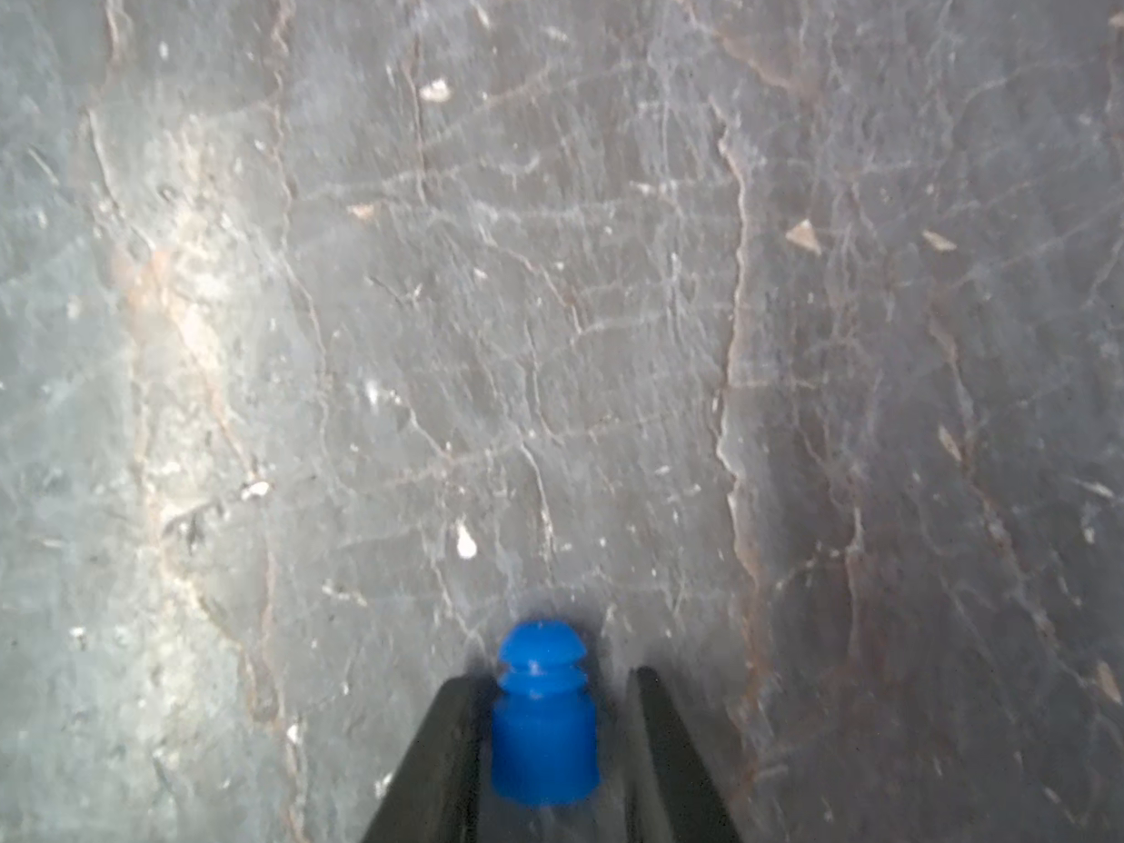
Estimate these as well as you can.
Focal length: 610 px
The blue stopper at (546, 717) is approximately 1.6 centimeters in width.
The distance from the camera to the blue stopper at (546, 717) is 9.1 centimeters.
